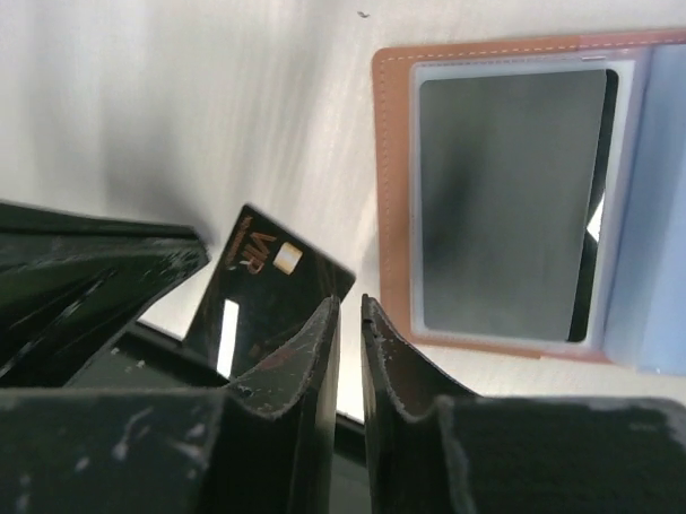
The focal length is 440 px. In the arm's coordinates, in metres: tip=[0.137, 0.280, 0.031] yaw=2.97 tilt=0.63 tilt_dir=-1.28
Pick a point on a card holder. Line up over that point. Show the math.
Card holder: pixel (533, 299)
Going straight down, the gripper lands at: (370, 281)
Gap right in the picture ~ 0.058 m
Gap up in the picture ~ 0.004 m
Picture right, in the arm's axes = (cos(yaw), sin(yaw)) = (cos(2.97), sin(2.97)) = (-0.985, 0.171)
Picture up, in the arm's axes = (-sin(yaw), cos(yaw)) = (-0.171, -0.985)
Move = gap right * picture right + gap up * picture up = 0.058 * (-0.985, 0.171) + 0.004 * (-0.171, -0.985) = (-0.058, 0.006) m
New position = tip + move = (0.137, 0.280) + (-0.058, 0.006) = (0.079, 0.286) m
Distance to move = sqrt((-0.058)**2 + 0.006**2) = 0.058 m
Already lined up (within 0.02 m)? 0.058 >= 0.02, so no
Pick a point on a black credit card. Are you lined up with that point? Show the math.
Black credit card: pixel (272, 279)
Going straight down, the gripper lands at: (370, 281)
Gap right in the picture ~ -0.042 m
Gap up in the picture ~ -0.005 m
Picture right, in the arm's axes = (cos(yaw), sin(yaw)) = (cos(2.97), sin(2.97)) = (-0.985, 0.171)
Picture up, in the arm's axes = (-sin(yaw), cos(yaw)) = (-0.171, -0.985)
Move = gap right * picture right + gap up * picture up = -0.042 * (-0.985, 0.171) + (-0.005) * (-0.171, -0.985) = (0.042, -0.002) m
New position = tip + move = (0.137, 0.280) + (0.042, -0.002) = (0.179, 0.278) m
Distance to move = sqrt(0.042**2 + (-0.002)**2) = 0.042 m
Lined up (within 0.02 m)? 0.042 >= 0.02, so no
